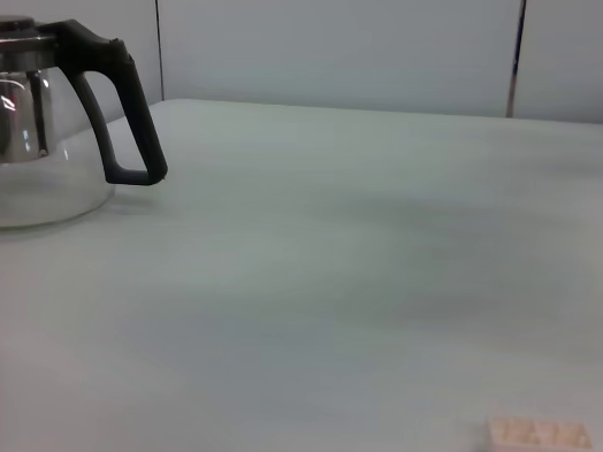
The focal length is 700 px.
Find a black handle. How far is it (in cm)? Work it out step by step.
Pixel: (82, 52)
Edges: (74, 20), (148, 184)
Size in pixels = sqrt((148 - 74)^2 + (184 - 20)^2) = 180 px
Physical size: about 10.8 cm
Distance = focal length * physical size / size in pixels = 700 * 10.8 / 180 = 42.0 cm
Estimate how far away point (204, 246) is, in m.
0.414
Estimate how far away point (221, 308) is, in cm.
34.3
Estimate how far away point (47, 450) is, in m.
0.249
